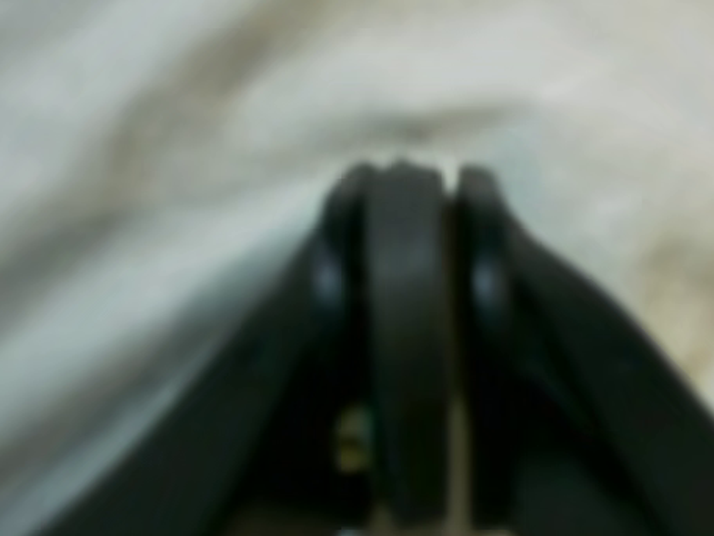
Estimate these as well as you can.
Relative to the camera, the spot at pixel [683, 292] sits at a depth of 0.128 meters.
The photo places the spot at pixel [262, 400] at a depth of 0.081 meters.
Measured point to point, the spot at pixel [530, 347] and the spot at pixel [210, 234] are 0.058 meters apart.
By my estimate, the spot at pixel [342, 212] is 0.103 meters from the camera.
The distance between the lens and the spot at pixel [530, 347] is 0.089 meters.
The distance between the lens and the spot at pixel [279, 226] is 0.130 meters.
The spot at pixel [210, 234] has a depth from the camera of 0.130 meters.
